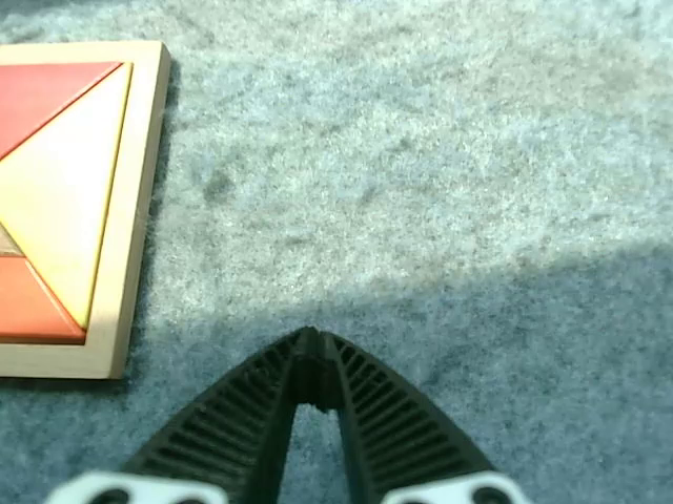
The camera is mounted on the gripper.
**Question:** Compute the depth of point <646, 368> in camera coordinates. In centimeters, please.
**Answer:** 14.1 centimeters

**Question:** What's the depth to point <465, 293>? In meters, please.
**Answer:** 0.151 meters

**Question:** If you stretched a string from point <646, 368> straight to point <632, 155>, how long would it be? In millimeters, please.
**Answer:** 69 millimeters

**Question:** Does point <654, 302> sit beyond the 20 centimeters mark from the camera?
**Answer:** no

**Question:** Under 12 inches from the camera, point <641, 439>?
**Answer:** yes

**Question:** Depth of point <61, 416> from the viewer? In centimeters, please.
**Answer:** 14.7 centimeters

